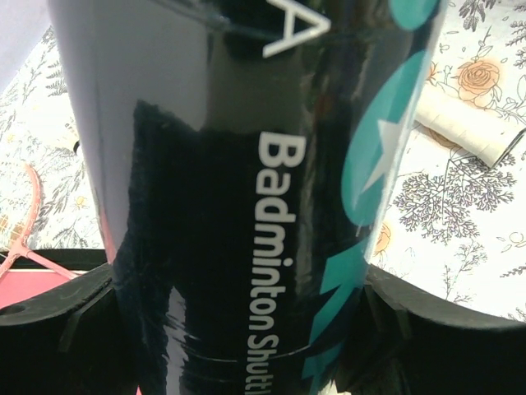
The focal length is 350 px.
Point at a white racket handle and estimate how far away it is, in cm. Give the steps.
Position in the image: (485, 135)
Edge pixels: (459, 144), (475, 107)
Span in the image = √((475 − 459)² + (144 − 107)²) = 40 px
True span ≈ 2.6 cm
Distance = focal length × true span / span in the image = 350 × 2.6 / 40 = 22.8 cm
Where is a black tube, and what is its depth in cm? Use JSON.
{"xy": [237, 106], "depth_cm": 5.0}
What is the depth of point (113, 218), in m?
0.069
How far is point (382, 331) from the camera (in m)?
0.085
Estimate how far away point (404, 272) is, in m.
0.248
